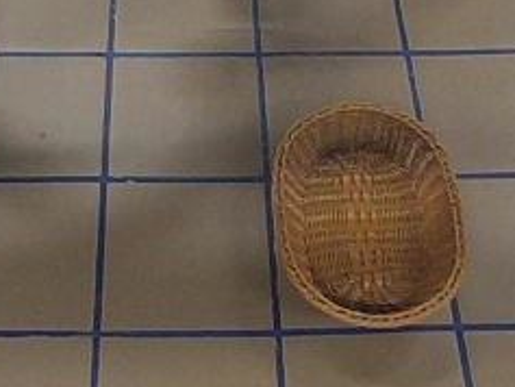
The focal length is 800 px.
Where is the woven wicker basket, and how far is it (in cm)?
(370, 216), 112.7 cm
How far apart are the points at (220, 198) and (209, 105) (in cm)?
16.9
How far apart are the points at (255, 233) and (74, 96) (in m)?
0.37
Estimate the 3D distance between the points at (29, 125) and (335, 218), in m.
0.48
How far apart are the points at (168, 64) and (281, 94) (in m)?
0.19
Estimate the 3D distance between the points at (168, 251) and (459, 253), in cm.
38.7
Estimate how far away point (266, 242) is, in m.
1.12
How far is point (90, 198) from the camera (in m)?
1.16
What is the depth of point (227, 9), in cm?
134.6
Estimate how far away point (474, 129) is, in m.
1.22
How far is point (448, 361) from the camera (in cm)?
103.8
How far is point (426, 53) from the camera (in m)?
1.30
